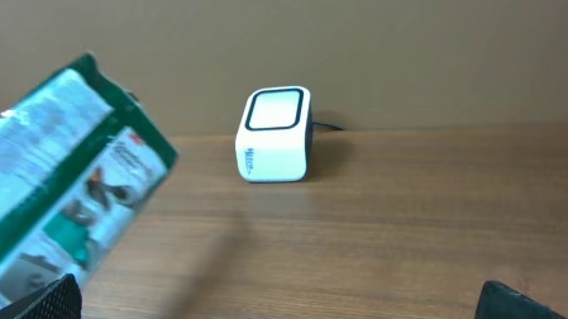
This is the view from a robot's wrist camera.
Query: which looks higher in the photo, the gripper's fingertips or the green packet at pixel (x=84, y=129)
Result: the green packet at pixel (x=84, y=129)
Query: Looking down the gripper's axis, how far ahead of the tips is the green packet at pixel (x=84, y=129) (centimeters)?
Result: 21.3
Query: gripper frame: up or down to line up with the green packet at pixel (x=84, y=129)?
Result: down
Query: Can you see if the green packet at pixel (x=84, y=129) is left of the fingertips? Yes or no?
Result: yes
